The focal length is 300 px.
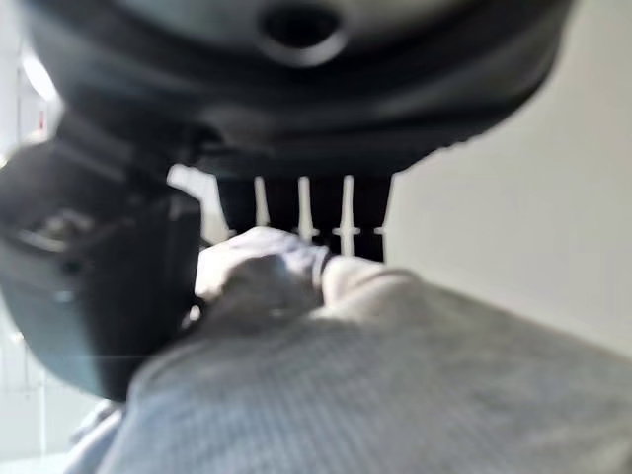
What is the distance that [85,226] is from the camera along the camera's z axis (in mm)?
49

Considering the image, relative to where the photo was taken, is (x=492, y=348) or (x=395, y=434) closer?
(x=395, y=434)

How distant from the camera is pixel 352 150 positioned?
0.06 meters

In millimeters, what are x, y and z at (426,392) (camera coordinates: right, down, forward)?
(23, 30, 62)

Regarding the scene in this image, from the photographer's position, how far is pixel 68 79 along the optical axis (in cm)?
4.8

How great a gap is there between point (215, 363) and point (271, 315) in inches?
0.72

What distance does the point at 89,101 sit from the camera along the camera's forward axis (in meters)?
0.05

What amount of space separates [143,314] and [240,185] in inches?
2.92

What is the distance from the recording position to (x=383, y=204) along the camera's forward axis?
127 mm

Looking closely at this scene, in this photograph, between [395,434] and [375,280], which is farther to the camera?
[375,280]

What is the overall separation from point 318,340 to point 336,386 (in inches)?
0.46

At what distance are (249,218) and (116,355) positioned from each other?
0.273 ft

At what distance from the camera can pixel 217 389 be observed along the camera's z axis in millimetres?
59

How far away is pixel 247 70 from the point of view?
0.157 feet

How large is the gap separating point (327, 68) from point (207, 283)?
2.42 inches

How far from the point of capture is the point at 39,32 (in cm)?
4.3

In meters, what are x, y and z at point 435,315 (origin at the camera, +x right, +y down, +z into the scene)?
(0.033, 0.018, 0.080)

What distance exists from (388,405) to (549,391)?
0.126 ft

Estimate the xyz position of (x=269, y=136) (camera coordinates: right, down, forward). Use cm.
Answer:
(-0.9, -2.1, 5.7)

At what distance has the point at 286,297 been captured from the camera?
82 mm
